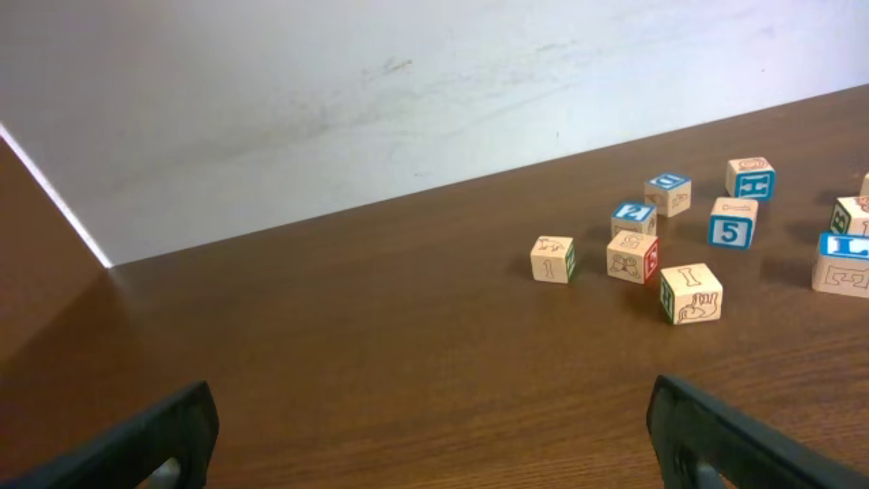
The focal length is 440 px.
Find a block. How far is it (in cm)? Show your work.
Pixel: (691, 291)
Opposite edges: (687, 266), (695, 322)
Apparent span = √((695 - 687)² + (322 - 266)²) = 57 px
Physical span ≈ 4.0 cm
Depth = focal length × physical span / apparent span = 440 × 4.0 / 57 = 30.9 cm
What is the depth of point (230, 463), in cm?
31.0
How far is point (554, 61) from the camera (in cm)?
54.9
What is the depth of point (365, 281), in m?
0.470
